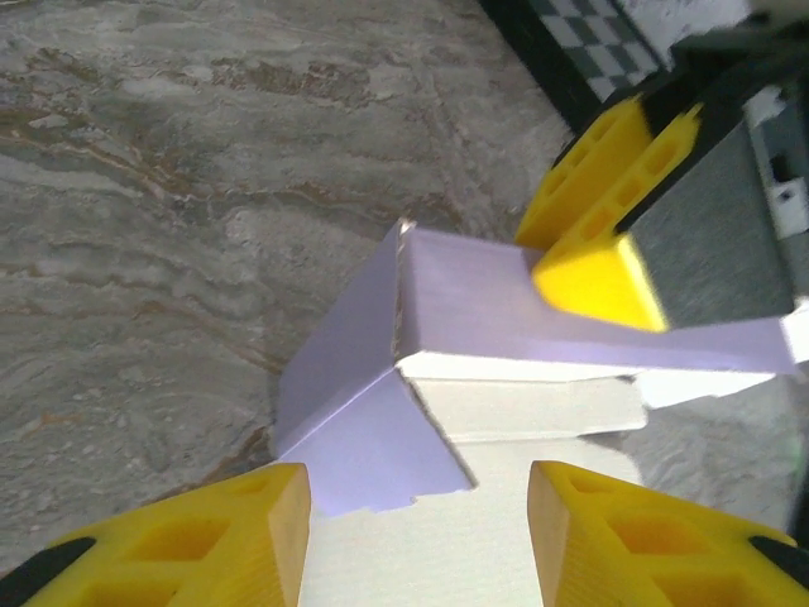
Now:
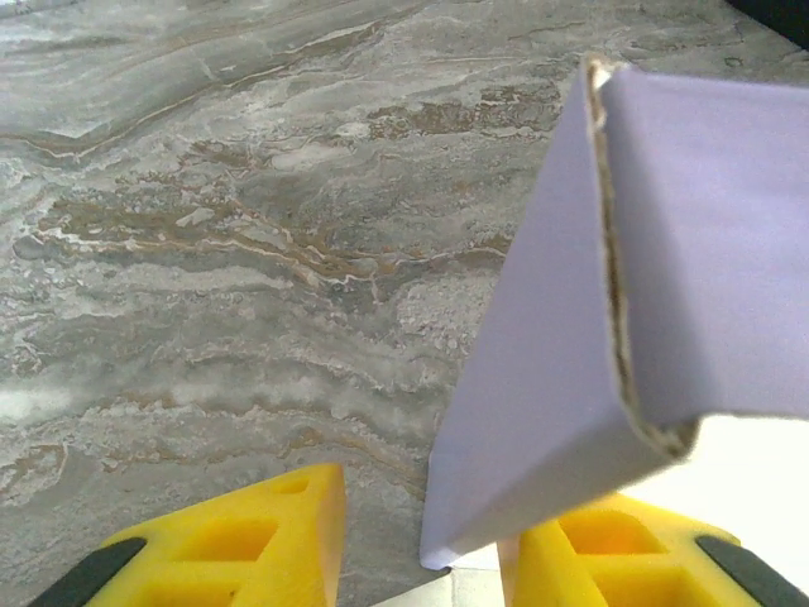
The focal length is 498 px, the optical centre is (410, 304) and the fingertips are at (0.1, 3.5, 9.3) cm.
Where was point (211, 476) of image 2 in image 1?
[76, 327]
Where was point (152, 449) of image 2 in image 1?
[22, 305]
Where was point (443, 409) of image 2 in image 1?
[255, 298]
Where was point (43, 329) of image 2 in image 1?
out of view
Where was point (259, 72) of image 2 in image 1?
out of view
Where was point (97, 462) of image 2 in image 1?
out of view
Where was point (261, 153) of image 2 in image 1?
[111, 75]
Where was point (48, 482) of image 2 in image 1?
out of view
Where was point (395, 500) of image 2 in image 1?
[216, 352]
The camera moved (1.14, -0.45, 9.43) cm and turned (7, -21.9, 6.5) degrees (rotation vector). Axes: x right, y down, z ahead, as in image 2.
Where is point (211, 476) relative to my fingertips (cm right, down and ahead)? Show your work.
Match in image 1: (76, 327)
Lens distortion: small
Corrected for the turn = (76, 327) rotated by (-7, 21.9, -6.5) degrees = (309, 404)
Shift in x = 309 - 211 = 98 px
Pixels from centre = 309 - 410 = -101 px
Depth = (focal length * move right - pixels from centre * move ahead) / shift = (498 * 1.14 - (-101) * 9.43) / 98 = (567.72 - (-952.43)) / 98 = 1520.15 / 98 = 15.5 cm
Right of the camera = (x - centre x) * depth / focal length = (211 - 410) * 15.5 / 498 = -6.2 cm
Down from the camera = (y - centre y) * depth / focal length = (476 - 304) * 15.5 / 498 = 5.4 cm
Offset = (right, down, depth) - fingertips = (-6.2, 5.4, 15.5) - (0.1, 3.5, 9.3) = (-6.3, 1.9, 6.2) cm
Would the fingertips close on that exact spot? no
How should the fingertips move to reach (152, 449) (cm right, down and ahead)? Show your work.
Match in image 1: (22, 305)
Lens distortion: small
Corrected for the turn = (22, 305) rotated by (-7, 21.9, -6.5) degrees = (269, 388)
Shift in x = 269 - 152 = 117 px
Pixels from centre = 269 - 410 = -141 px
Depth = (focal length * move right - pixels from centre * move ahead) / shift = (498 * 1.14 - (-141) * 9.43) / 117 = (567.72 - (-1329.63)) / 117 = 1897.35 / 117 = 16.2 cm
Right of the camera = (x - centre x) * depth / focal length = (152 - 410) * 16.2 / 498 = -8.4 cm
Down from the camera = (y - centre y) * depth / focal length = (449 - 304) * 16.2 / 498 = 4.7 cm
Offset = (right, down, depth) - fingertips = (-8.4, 4.7, 16.2) - (0.1, 3.5, 9.3) = (-8.5, 1.2, 6.9) cm
Would the fingertips close on that exact spot? no
